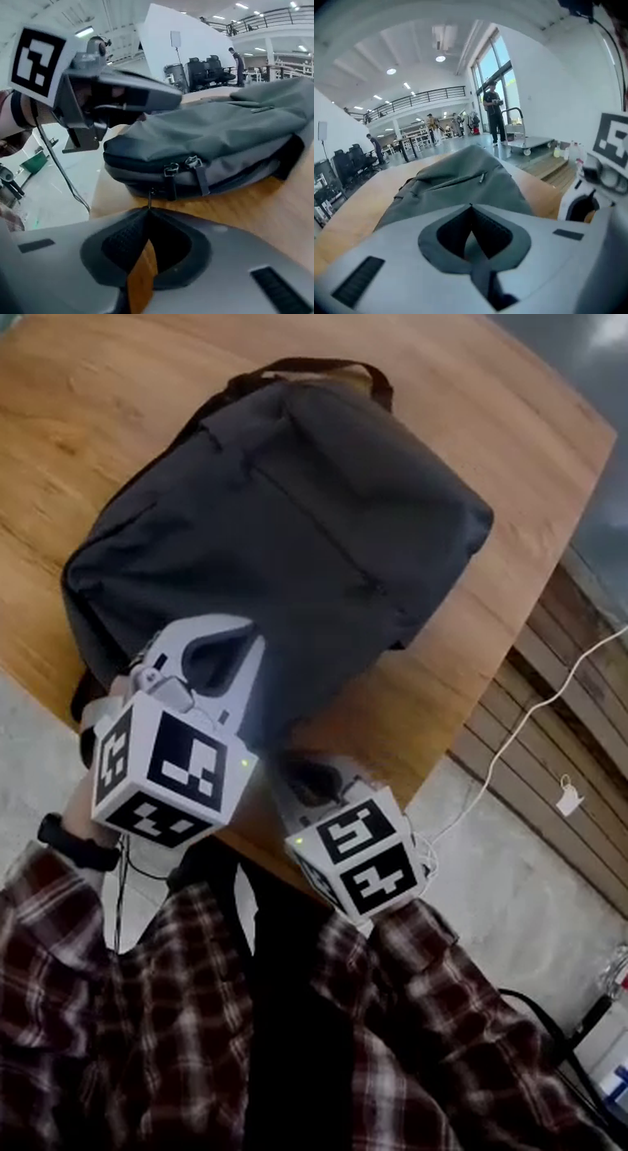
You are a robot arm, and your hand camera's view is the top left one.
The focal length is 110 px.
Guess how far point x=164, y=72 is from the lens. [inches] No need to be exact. 111 in.
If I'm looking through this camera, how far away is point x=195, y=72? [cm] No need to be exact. 268 cm.
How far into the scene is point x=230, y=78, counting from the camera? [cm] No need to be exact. 248 cm.
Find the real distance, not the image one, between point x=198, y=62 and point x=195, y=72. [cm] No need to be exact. 35 cm.
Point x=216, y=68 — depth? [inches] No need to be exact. 97 in.
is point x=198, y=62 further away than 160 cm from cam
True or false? True.
